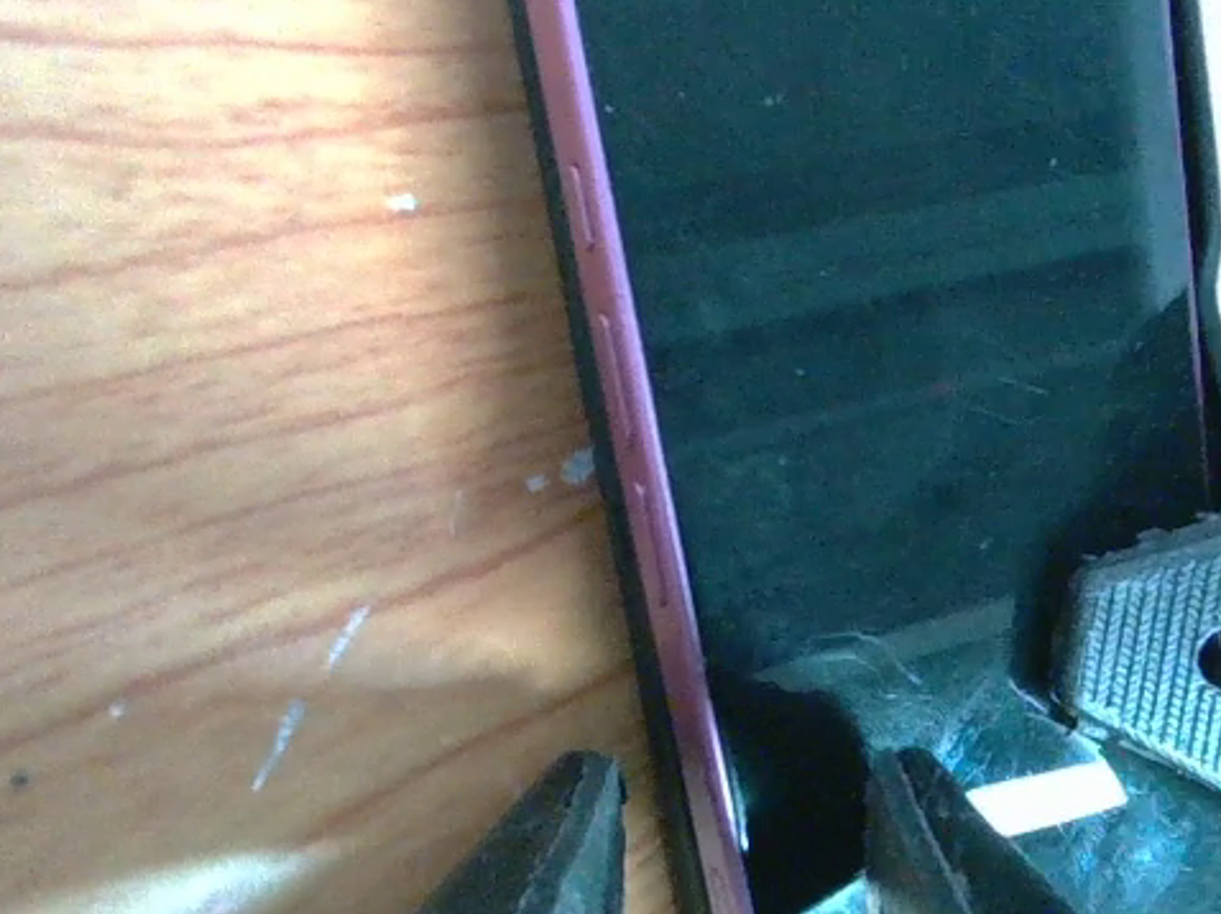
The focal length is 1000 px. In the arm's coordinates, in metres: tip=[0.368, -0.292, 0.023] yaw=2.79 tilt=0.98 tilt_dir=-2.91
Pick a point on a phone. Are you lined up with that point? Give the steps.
Phone: at (877, 151)
Where the gripper would land if lowered straight down: (725, 808)
Gap right in the image ≈ 0.006 m
Gap up in the image ≈ 0.063 m
Image right, in the arm's axes = (cos(yaw), sin(yaw)) = (cos(2.79), sin(2.79)) = (-0.939, 0.344)
Image up, in the arm's axes = (-sin(yaw), cos(yaw)) = (-0.344, -0.939)
Move = gap right × image right + gap up × image up = 0.006 × (-0.939, 0.344) + 0.063 × (-0.344, -0.939) = (-0.027, -0.057) m
New position = tip + move = (0.368, -0.292) + (-0.027, -0.057) = (0.341, -0.349) m
Distance to move = √((-0.027)² + (-0.057)²) = 0.063 m
Lined up (within 0.02 m)? 0.063 ≥ 0.02, so no
